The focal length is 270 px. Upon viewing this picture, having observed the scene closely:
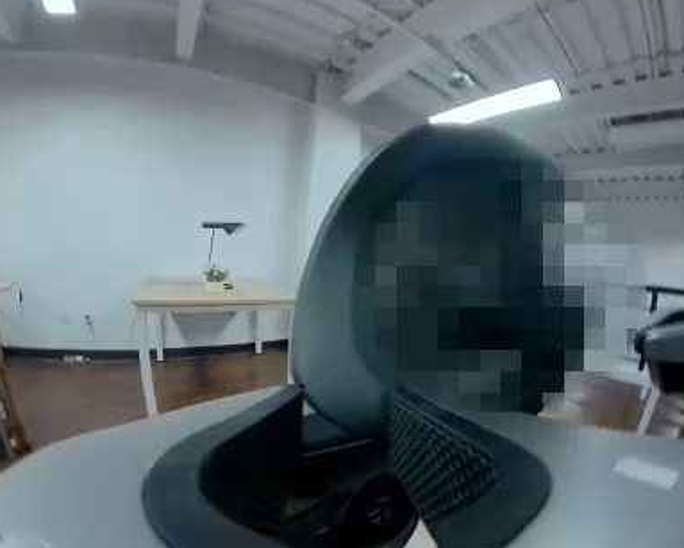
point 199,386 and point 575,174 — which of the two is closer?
point 199,386

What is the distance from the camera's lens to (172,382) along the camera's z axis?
1.71 metres

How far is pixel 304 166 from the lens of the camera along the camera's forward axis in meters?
2.56

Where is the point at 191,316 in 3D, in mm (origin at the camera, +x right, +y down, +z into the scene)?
(-1293, 380, 2144)

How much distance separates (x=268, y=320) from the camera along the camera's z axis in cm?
254.0

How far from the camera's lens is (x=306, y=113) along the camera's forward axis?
98.49 inches

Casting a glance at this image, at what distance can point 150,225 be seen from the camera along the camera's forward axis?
1.92m

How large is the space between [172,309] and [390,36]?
2.54 metres

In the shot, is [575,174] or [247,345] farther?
[575,174]

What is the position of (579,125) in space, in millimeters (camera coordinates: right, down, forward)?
(3141, -1917, 2548)

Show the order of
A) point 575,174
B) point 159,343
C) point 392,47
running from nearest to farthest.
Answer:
point 392,47, point 159,343, point 575,174

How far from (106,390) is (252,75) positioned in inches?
112.02

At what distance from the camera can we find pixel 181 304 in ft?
4.22

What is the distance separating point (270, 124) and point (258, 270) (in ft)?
4.68

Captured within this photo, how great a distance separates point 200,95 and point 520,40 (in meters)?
2.81

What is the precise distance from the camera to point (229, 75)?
1971 millimetres

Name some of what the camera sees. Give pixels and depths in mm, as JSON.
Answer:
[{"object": "light wooden desk", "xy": [213, 297], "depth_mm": 1440}]

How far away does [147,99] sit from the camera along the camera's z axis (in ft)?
5.65
